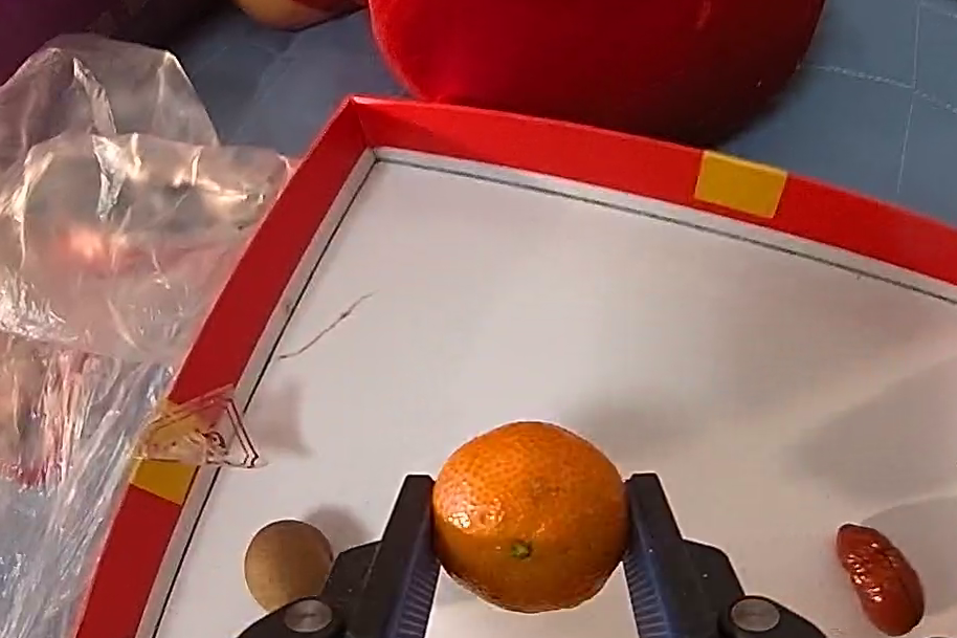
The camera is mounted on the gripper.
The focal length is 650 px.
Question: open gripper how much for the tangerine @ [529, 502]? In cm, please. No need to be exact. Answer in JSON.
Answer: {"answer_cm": 3}

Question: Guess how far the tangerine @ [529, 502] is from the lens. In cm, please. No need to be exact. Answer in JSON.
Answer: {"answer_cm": 10}

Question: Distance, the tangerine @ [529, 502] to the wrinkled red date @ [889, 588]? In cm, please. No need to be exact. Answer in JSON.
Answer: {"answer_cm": 10}

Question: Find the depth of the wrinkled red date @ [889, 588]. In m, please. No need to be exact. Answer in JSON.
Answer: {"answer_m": 0.13}

